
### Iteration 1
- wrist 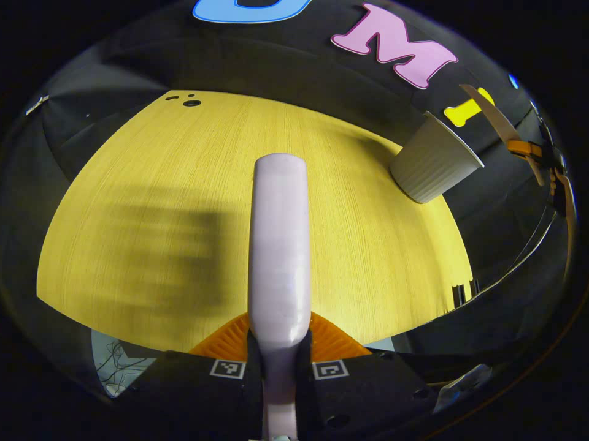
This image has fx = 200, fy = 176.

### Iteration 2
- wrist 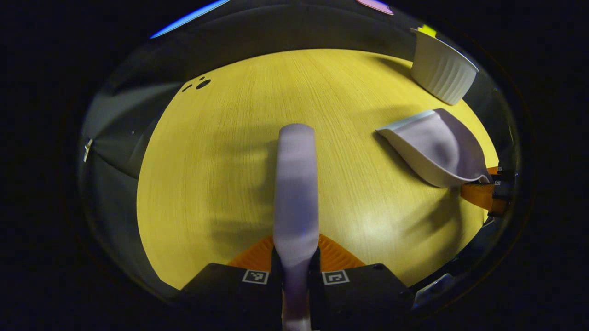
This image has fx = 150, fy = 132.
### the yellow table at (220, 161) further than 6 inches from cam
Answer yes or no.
yes

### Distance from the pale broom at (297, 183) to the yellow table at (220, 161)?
about 6.0 inches

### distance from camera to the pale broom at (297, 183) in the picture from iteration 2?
about 4.6 inches

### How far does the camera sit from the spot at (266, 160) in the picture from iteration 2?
about 7.9 inches

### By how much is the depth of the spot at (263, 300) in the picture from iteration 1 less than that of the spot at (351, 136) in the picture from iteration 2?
4.0 inches

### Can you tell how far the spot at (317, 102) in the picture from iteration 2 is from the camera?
about 9.1 inches

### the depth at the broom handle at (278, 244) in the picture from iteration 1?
about 4.5 inches

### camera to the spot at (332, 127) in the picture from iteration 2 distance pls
about 8.3 inches

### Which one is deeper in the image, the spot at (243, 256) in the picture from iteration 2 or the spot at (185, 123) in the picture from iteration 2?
the spot at (185, 123) in the picture from iteration 2

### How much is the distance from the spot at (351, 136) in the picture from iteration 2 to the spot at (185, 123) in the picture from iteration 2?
about 13.8 inches

